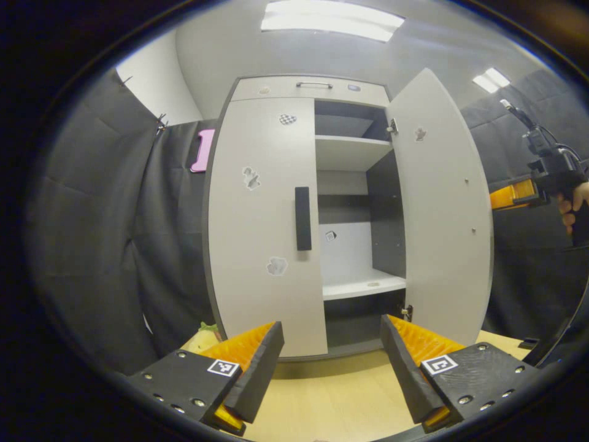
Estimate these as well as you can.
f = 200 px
Q1. What's the straight distance from pixel (248, 344) over to pixel (269, 143)? (Unit: inches) Leave out the unit.
A1. 19.5

Q2. Pixel (183, 222) to pixel (242, 91), how far? (Unit: inches) Leave out the unit.
A2. 30.5

Q3. How far away from the viewer does pixel (262, 220) sit? (Unit: inches) Leave out the unit.
A3. 18.1

